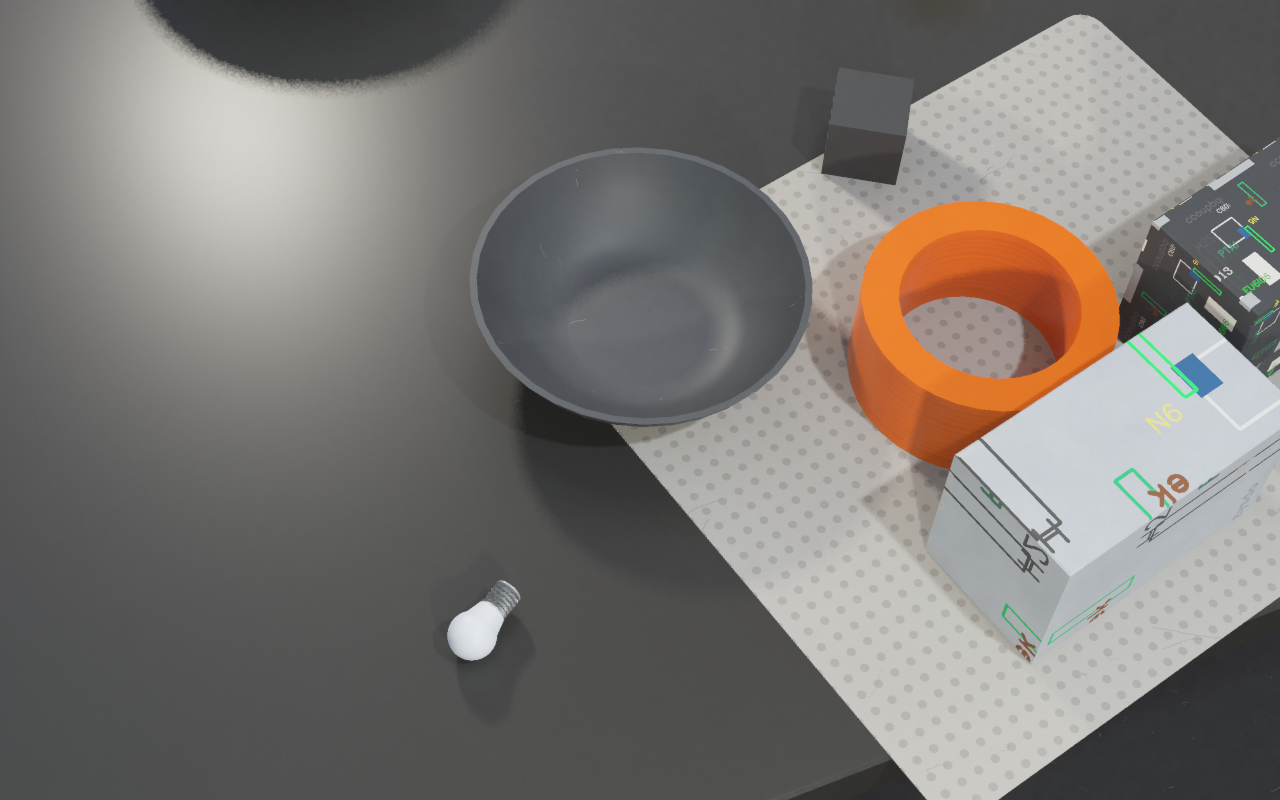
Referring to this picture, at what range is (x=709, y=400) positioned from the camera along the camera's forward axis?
35.16 inches

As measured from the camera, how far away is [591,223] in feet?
3.09

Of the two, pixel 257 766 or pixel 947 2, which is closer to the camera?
pixel 257 766

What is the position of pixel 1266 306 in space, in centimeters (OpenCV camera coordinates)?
(24.9, -3.7, 85.3)

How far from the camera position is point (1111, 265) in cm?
96.1

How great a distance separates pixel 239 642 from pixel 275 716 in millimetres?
36

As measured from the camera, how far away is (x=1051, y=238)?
35.70 inches

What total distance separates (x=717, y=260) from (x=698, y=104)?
10.0cm

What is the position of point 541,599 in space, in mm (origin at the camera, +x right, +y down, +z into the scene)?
(-39, 80, 857)

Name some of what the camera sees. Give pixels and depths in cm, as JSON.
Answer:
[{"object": "bulb", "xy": [482, 623], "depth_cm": 82.9}, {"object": "box", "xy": [1107, 481], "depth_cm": 81.0}]

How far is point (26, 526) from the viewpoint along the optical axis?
0.86 m

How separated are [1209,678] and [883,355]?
925 mm

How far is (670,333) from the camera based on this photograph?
925 mm

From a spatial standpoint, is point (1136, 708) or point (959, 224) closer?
point (959, 224)

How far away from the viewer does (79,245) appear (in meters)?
0.94

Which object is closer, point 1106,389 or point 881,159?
point 1106,389

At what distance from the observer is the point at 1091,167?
99.2 cm
